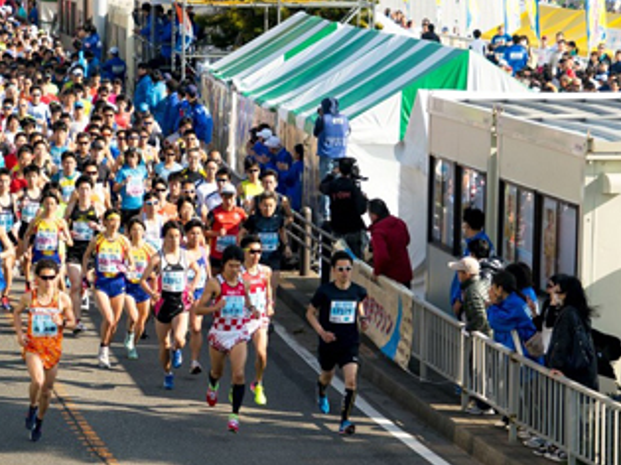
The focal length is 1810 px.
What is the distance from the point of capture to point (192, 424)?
46.4 feet

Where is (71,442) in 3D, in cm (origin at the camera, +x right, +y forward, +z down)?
(-178, 1349, 157)

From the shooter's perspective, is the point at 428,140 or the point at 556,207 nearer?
the point at 556,207

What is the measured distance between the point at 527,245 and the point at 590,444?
3.64m

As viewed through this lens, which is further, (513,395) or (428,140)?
(428,140)

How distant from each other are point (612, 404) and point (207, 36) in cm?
3462

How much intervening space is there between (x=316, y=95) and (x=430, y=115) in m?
7.54

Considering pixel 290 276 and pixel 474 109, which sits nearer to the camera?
pixel 474 109

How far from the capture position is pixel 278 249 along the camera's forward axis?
19.2m

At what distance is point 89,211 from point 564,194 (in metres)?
5.78

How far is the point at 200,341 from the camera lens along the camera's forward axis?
1622cm

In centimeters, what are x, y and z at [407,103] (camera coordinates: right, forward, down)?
(119, 2239, -159)

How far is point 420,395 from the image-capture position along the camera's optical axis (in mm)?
14743

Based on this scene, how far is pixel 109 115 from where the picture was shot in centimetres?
2487

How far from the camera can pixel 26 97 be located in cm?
2789

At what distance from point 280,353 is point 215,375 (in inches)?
98.9

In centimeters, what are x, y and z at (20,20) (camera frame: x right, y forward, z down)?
(-1083, 6753, -793)

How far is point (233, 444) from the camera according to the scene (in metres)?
13.5

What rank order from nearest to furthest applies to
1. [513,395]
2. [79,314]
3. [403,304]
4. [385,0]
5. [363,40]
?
1. [513,395]
2. [403,304]
3. [79,314]
4. [363,40]
5. [385,0]

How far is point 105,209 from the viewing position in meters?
18.4

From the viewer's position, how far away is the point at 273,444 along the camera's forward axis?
1353 cm

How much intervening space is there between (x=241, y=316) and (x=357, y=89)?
966 centimetres

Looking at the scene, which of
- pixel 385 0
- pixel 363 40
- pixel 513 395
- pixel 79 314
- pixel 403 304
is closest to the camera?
pixel 513 395
